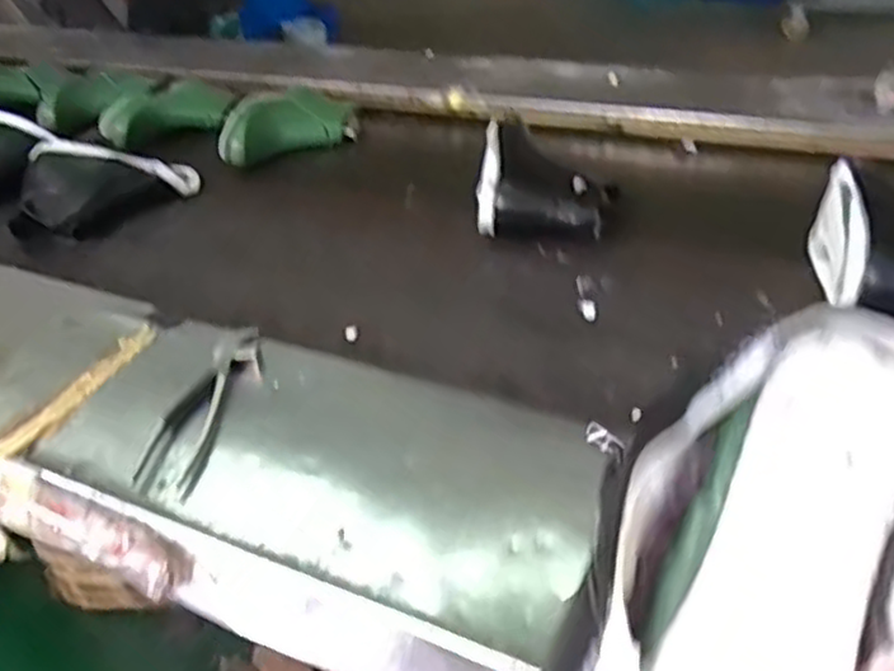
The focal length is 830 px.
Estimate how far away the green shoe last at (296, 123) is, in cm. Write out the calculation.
Edge pixels: (217, 141), (354, 108)
Real size ≈ 20.8 cm
Size in the image = sqrt((354 - 217)^2 + (141 - 108)^2) = 141 px
Depth = focal length * real size / size in the image = 830 * 20.8 / 141 = 122.4 cm
